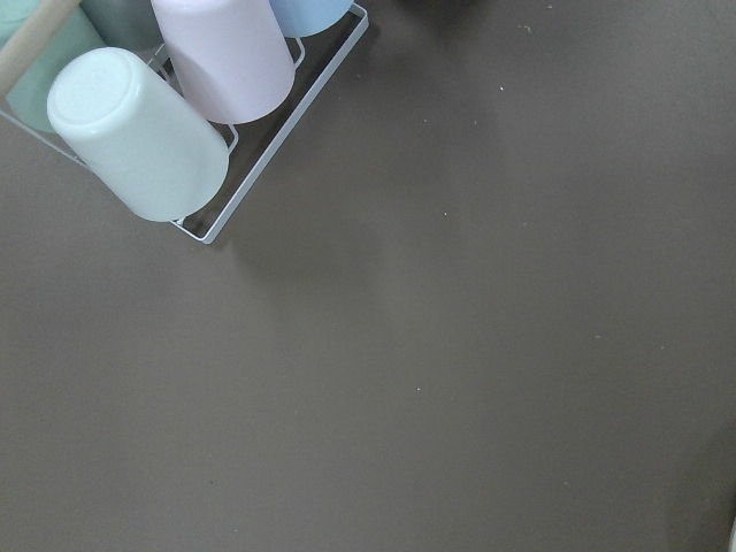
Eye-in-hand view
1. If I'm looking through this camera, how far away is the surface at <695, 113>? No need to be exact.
Around 37 centimeters.
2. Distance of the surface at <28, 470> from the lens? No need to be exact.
Roughly 37 centimeters from the viewpoint.
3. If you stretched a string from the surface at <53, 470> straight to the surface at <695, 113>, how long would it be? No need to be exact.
That's roughly 50 centimeters.
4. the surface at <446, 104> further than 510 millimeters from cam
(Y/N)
N.
